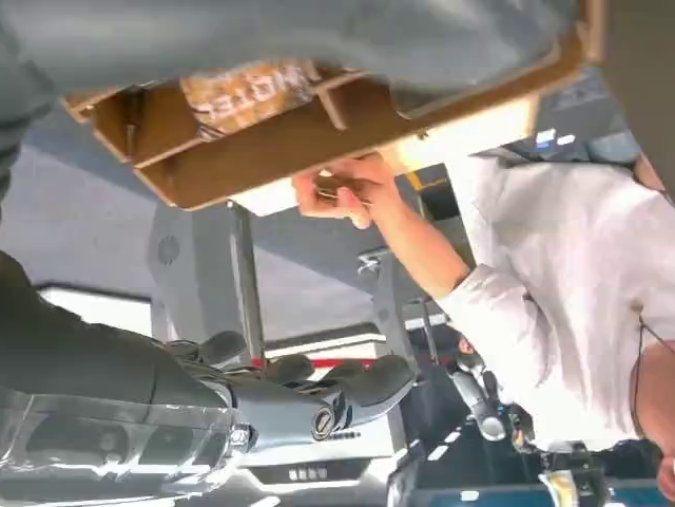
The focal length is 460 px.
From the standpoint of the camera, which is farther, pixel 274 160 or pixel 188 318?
pixel 188 318

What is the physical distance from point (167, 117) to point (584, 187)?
0.762 m

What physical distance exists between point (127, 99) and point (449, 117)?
15.6 centimetres

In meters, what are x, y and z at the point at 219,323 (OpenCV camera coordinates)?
(-0.296, 0.176, 1.121)

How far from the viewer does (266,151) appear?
224 mm

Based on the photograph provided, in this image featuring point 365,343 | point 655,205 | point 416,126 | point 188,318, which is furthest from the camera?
point 365,343

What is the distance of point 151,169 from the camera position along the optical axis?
0.232m

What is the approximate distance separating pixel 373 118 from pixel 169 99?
0.099m

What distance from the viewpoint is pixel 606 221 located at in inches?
31.00

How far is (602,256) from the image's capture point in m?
0.793

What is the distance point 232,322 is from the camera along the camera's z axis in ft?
3.814

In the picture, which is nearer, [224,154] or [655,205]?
[224,154]

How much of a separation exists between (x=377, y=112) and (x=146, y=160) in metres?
0.112

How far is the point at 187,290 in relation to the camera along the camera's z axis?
109.9 cm

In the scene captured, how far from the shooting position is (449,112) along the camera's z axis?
7.16 inches

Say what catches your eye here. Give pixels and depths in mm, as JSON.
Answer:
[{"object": "box", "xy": [204, 174], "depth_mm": 234}]

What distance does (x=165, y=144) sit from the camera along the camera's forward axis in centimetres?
21.1

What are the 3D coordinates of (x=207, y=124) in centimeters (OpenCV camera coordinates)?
(-5.8, -5.7, 19.7)
